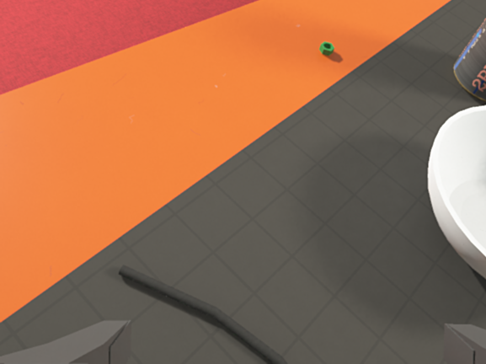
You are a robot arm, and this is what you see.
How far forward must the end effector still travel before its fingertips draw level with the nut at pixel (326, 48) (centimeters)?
Moving straight along its axis, the tool tip reaches the level of the nut at pixel (326, 48) after 20.9cm.
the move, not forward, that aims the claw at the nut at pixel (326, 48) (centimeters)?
Along its own axes, the gripper should go toward the nut at pixel (326, 48) by 4.2cm to the right and 13.3cm up.
